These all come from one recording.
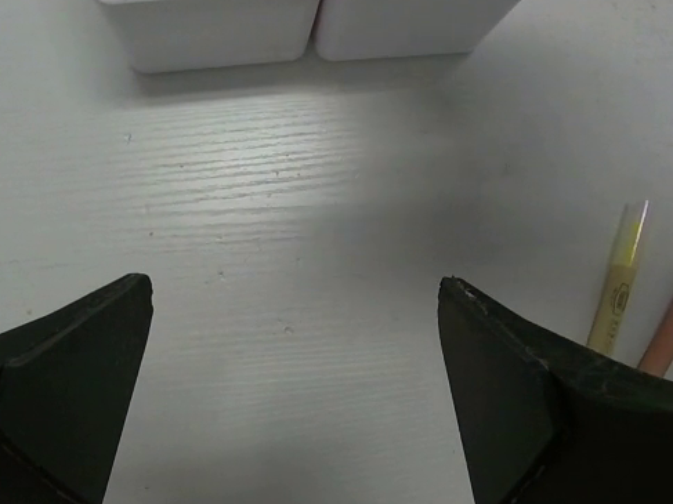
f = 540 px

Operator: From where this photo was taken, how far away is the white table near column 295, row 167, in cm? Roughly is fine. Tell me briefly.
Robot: Roughly 27 cm from the viewpoint.
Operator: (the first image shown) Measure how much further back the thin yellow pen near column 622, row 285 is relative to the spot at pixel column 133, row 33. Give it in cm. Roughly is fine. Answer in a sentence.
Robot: I'd say 7 cm.
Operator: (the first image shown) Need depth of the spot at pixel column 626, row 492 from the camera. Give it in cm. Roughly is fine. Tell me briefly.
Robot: Roughly 6 cm from the viewpoint.
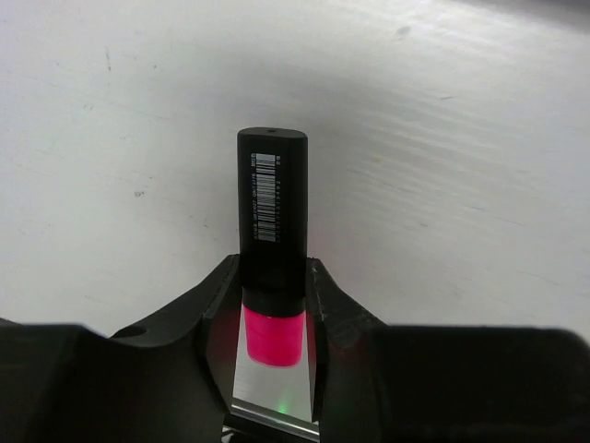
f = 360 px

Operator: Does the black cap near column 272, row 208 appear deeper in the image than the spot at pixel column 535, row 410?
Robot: yes
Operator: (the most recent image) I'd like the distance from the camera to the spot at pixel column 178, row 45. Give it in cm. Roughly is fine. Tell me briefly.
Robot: About 15 cm.
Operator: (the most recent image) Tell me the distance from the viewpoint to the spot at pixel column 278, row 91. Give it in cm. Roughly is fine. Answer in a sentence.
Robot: Its depth is about 15 cm.
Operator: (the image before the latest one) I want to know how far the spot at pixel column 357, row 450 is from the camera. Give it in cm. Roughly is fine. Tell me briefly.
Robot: Roughly 27 cm from the viewpoint.
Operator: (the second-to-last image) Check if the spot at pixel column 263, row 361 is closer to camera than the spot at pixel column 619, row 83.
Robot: yes
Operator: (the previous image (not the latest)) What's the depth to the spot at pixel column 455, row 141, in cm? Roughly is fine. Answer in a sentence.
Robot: The camera is 29 cm from the spot at pixel column 455, row 141.
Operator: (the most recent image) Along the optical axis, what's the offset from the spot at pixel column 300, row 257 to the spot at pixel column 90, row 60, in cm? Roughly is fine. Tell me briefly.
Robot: Just about 3 cm.
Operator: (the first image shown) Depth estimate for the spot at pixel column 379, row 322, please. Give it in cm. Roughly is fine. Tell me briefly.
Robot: Roughly 27 cm from the viewpoint.
